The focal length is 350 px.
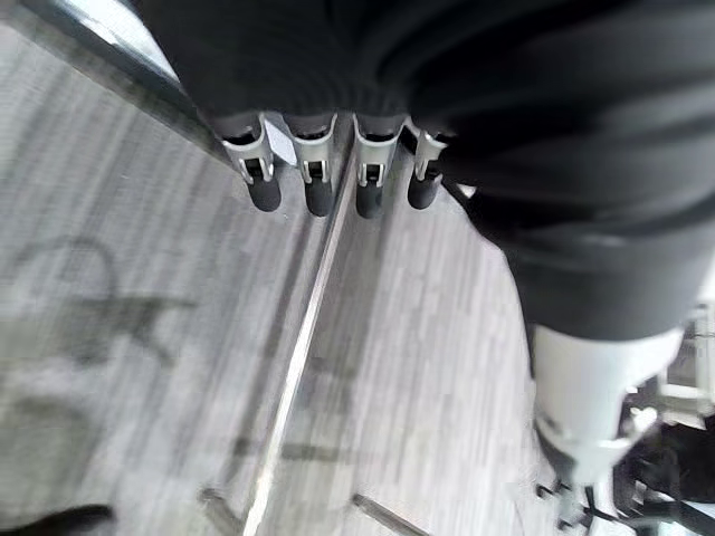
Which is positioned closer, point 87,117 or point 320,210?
point 320,210

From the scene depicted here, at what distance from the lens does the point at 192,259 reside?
65.9 centimetres

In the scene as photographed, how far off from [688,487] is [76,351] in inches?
85.05

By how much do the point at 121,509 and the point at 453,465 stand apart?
103.0 cm

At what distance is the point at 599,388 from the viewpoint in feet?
0.21

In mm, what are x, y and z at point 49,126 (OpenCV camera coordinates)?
(-463, -244, 519)

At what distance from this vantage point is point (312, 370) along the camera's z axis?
33.08 inches

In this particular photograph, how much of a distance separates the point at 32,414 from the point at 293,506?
525 millimetres

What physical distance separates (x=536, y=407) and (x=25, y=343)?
0.66 meters

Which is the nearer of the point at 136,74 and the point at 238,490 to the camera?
the point at 136,74

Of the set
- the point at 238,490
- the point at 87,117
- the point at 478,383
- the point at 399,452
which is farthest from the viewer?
the point at 478,383

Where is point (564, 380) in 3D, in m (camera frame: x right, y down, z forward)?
(0.038, 0.017, 0.067)

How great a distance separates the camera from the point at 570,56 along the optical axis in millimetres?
39

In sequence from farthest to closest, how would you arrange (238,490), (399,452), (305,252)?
(399,452)
(305,252)
(238,490)

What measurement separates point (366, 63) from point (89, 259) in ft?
2.14

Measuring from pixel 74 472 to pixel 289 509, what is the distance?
1.408ft

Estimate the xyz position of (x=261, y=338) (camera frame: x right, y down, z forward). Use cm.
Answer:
(-21.8, 10.2, 75.2)

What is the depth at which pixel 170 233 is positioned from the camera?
633mm

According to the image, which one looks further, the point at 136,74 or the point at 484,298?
the point at 484,298

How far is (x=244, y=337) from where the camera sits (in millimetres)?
725

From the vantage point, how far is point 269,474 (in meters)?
0.56

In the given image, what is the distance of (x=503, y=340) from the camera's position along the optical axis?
1591mm

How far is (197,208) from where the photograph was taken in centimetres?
66.7
